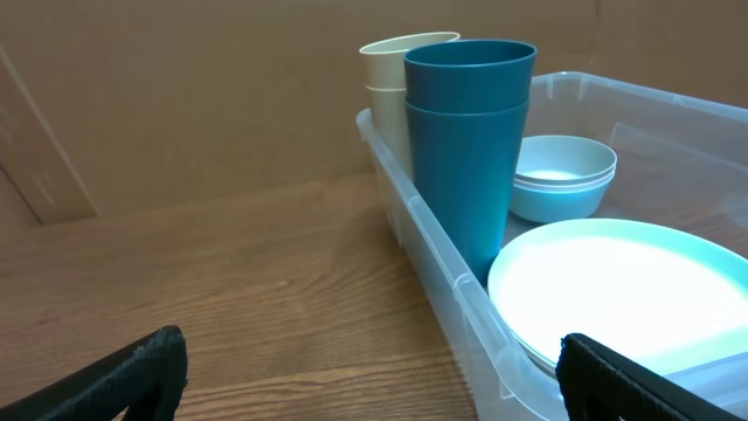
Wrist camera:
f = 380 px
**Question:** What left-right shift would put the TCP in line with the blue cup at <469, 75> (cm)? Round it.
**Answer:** right 6 centimeters

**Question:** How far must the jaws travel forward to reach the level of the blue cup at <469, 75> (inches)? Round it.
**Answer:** 7 inches

